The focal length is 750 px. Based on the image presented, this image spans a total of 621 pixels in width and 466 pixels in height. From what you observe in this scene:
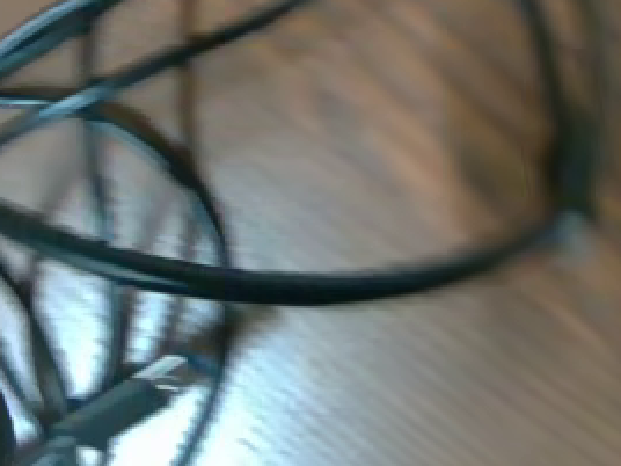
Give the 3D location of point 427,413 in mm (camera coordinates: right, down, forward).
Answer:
(34, 51, 215)

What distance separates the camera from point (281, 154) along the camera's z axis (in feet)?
0.718

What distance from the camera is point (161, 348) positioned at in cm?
22.8

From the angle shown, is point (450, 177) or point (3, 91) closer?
point (450, 177)

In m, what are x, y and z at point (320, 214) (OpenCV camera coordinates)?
(0.003, -0.006, 0.218)

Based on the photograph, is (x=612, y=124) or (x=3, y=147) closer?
(x=612, y=124)

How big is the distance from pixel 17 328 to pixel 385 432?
0.114m

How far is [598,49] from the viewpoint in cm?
20.2

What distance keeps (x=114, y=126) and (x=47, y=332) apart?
6.5cm

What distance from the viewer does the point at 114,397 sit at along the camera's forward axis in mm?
228

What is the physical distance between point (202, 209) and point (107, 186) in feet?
0.099

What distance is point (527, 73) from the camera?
20.5 cm

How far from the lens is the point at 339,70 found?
0.215 m

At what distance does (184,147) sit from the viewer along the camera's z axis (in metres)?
0.224

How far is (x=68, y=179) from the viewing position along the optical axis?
231 millimetres

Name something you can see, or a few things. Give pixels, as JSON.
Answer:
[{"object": "blurred cables", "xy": [96, 149]}]

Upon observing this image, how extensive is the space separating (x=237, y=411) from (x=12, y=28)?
0.134 metres
